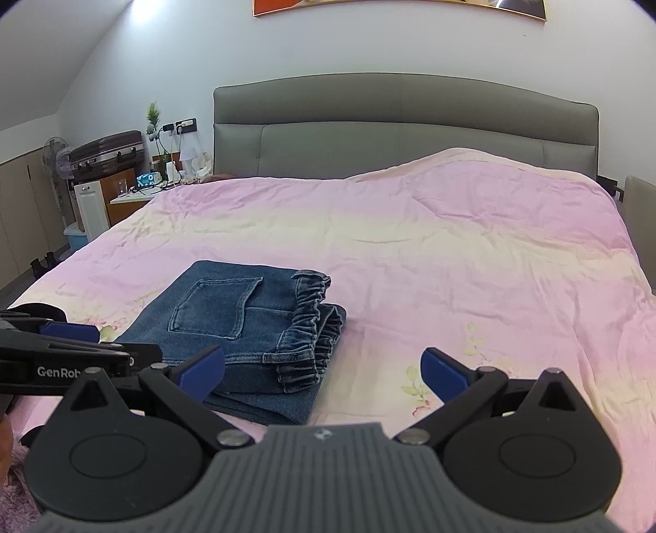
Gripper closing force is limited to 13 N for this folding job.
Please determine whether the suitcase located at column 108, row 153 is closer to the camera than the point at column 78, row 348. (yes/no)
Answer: no
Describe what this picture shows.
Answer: A black gripper with blue pads faces a bed with a pastel cover, a folded denim garment lying on it, and a cluttered table in the background.
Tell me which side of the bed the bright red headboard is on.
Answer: The headboard is grey, not bright red, and it stands at the far end of the bed.
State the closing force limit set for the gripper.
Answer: The gripper's closing force is limited to 13 N.
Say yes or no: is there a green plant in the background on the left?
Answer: Yes, there is.
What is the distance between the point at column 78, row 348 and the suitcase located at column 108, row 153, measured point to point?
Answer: about 79.2 inches
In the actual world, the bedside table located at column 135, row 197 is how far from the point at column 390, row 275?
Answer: about 61.9 inches
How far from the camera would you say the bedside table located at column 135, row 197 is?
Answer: about 58.5 inches
